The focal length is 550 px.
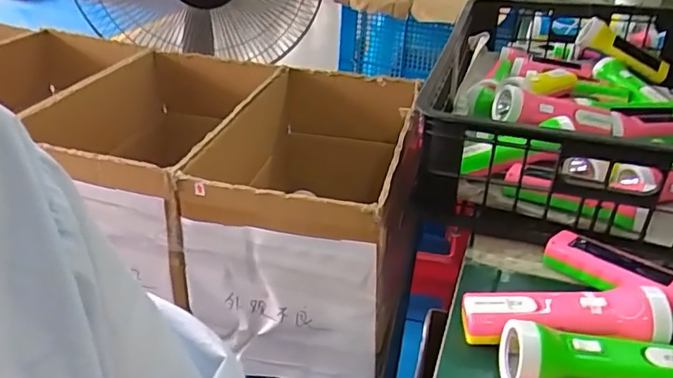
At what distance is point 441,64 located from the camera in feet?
2.292

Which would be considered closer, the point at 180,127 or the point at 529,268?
the point at 529,268

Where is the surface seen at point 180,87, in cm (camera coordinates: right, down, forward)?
(-25.0, -16.3, 88.1)

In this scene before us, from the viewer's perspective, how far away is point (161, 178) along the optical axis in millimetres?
547

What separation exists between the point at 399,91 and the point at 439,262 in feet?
2.314

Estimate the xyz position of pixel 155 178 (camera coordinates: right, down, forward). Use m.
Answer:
(-0.181, -0.010, 0.549)

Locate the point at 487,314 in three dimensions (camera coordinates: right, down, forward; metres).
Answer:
(0.126, 0.105, 0.453)

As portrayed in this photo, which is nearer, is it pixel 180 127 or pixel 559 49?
pixel 180 127

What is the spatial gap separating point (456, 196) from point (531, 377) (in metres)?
0.242

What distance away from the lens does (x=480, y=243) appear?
0.586m

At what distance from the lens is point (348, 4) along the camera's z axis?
1.420 meters

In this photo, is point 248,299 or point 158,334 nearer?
point 158,334

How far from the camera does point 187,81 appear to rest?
34.26 inches

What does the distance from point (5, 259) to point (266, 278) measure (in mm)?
403

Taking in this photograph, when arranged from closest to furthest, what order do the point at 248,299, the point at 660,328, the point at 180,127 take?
the point at 660,328
the point at 248,299
the point at 180,127

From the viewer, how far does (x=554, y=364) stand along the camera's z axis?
402 millimetres

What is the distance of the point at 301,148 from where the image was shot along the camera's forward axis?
0.902m

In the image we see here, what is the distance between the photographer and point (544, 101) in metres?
0.704

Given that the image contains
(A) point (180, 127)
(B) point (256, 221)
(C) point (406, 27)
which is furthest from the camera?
(C) point (406, 27)

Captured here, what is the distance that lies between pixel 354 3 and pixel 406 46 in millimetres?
242

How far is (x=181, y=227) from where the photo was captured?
1.859 feet

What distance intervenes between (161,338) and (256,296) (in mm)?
345

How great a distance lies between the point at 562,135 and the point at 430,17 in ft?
3.225
